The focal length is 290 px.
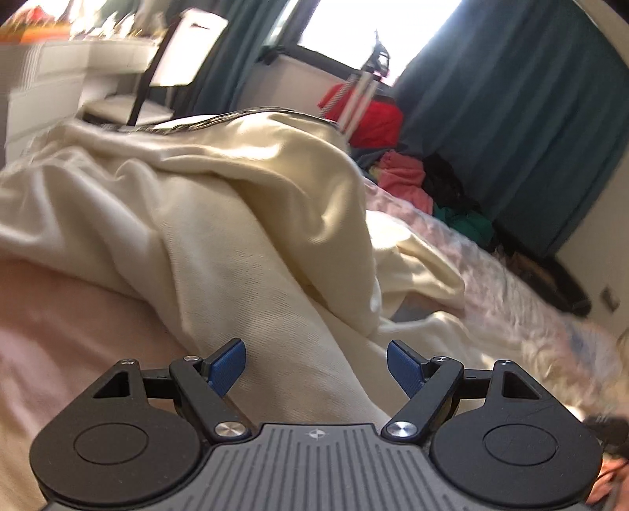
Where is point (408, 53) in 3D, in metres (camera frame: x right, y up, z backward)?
(0.518, 1.269, -1.265)

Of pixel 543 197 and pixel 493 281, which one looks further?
pixel 543 197

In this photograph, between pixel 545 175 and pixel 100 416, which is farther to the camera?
pixel 545 175

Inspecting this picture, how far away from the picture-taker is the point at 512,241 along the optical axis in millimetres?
1652

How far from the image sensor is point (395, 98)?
134.2cm

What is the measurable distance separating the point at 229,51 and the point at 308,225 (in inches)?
66.28

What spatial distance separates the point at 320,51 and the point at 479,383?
1922 millimetres

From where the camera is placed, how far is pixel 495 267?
722 millimetres

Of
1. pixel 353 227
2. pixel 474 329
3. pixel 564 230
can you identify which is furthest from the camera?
pixel 564 230

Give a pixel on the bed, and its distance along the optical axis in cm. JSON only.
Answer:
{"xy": [511, 283], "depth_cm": 72.9}

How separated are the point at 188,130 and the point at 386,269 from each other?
30.0cm

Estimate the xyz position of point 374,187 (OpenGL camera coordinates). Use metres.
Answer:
(0.133, 0.205, -0.657)

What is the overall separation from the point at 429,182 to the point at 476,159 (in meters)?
0.432

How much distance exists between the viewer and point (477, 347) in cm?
39.6

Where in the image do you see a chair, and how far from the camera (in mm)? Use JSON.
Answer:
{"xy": [173, 79], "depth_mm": 945}

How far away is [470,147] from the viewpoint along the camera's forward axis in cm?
144.6

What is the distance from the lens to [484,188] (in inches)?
61.15

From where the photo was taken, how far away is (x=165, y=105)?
1.368 meters

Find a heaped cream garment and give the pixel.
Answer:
(219, 220)

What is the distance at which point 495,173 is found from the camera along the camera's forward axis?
1484mm
